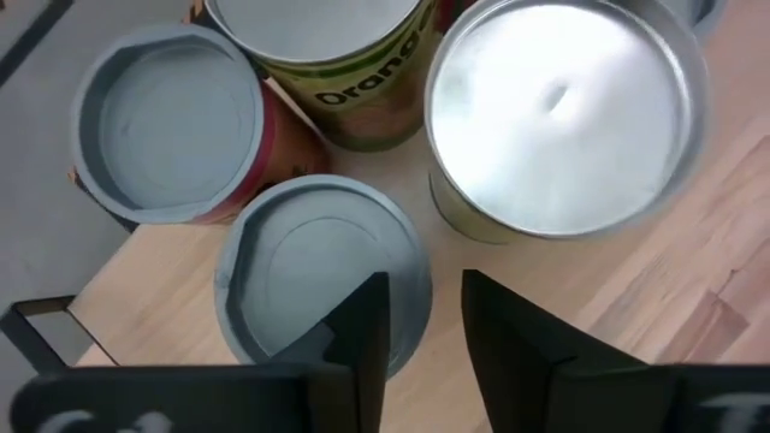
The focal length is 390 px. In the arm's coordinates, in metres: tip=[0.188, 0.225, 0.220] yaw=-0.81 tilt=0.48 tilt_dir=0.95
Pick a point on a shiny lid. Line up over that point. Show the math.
Shiny lid: at (558, 114)
Where the gripper would land: (425, 288)
Offset right in the picture ~ 0.034 m
Offset up in the picture ~ 0.043 m
Picture right, in the arm's axes = (cos(yaw), sin(yaw)) = (cos(-0.81), sin(-0.81)) = (0.689, -0.724)
Picture up, in the arm's axes = (-sin(yaw), cos(yaw)) = (0.724, 0.689)
Move = offset right * picture right + offset up * picture up = 0.034 * (0.689, -0.724) + 0.043 * (0.724, 0.689) = (0.055, 0.005) m
Goal = tip + move = (0.188, 0.225) + (0.055, 0.005) = (0.243, 0.230) m
Length of the move = sqrt(0.055**2 + 0.005**2) = 0.055 m
Lined up already (within 0.02 m)? 0.055 >= 0.02, so no
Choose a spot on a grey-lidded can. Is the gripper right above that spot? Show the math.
Grey-lidded can: at (313, 271)
Where the gripper would land: (425, 288)
Offset right in the picture ~ -0.032 m
Offset up in the picture ~ 0.006 m
Picture right, in the arm's axes = (cos(yaw), sin(yaw)) = (cos(-0.81), sin(-0.81)) = (0.689, -0.724)
Picture up, in the arm's axes = (-sin(yaw), cos(yaw)) = (0.724, 0.689)
Move = offset right * picture right + offset up * picture up = -0.032 * (0.689, -0.724) + 0.006 * (0.724, 0.689) = (-0.018, 0.027) m
Goal = tip + move = (0.188, 0.225) + (-0.018, 0.027) = (0.170, 0.252) m
Length of the move = sqrt((-0.018)**2 + 0.027**2) = 0.032 m
Lined up (within 0.02 m)? 0.032 >= 0.02, so no
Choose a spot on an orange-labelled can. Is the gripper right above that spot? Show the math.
Orange-labelled can: at (350, 83)
Where the gripper would land: (425, 288)
Offset right in the picture ~ -0.021 m
Offset up in the picture ~ 0.062 m
Picture right, in the arm's axes = (cos(yaw), sin(yaw)) = (cos(-0.81), sin(-0.81)) = (0.689, -0.724)
Picture up, in the arm's axes = (-sin(yaw), cos(yaw)) = (0.724, 0.689)
Move = offset right * picture right + offset up * picture up = -0.021 * (0.689, -0.724) + 0.062 * (0.724, 0.689) = (0.030, 0.058) m
Goal = tip + move = (0.188, 0.225) + (0.030, 0.058) = (0.218, 0.283) m
Length of the move = sqrt(0.030**2 + 0.058**2) = 0.065 m
Lined up (within 0.02 m)? 0.065 >= 0.02, so no
